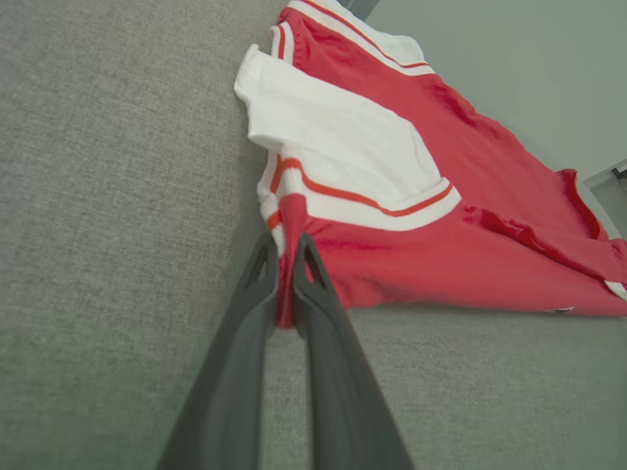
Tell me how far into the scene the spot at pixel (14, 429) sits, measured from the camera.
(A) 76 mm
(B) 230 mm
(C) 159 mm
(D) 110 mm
A
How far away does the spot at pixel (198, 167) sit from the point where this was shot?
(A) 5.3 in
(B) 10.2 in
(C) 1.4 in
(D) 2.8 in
A
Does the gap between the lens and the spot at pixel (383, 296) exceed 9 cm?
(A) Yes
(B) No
A
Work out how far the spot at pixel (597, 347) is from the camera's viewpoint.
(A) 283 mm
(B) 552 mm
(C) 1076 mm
A
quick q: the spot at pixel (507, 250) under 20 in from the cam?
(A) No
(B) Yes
B
